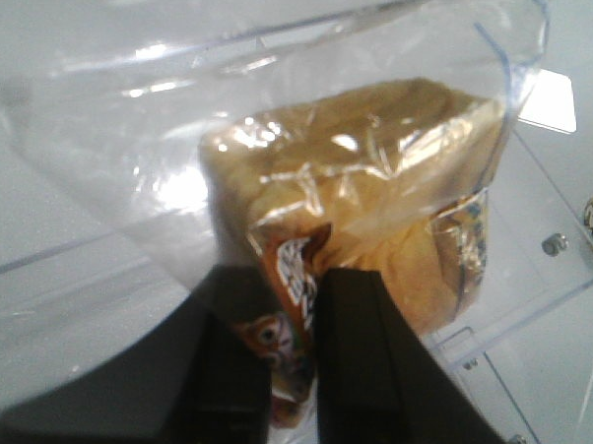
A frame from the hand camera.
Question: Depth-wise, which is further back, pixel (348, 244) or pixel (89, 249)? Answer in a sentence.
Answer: Between pixel (348, 244) and pixel (89, 249), the one lying at greater depth is pixel (89, 249).

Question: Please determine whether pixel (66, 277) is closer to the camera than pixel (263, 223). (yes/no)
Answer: No.

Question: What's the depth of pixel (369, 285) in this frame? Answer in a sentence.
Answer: From where the picture was taken, pixel (369, 285) is about 108 mm away.

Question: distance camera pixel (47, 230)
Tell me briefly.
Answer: The depth at pixel (47, 230) is 257 mm.

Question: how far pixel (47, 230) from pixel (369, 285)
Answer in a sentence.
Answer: Pixel (369, 285) lies at a distance from pixel (47, 230) of about 209 mm.

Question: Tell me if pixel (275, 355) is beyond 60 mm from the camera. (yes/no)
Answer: Yes.

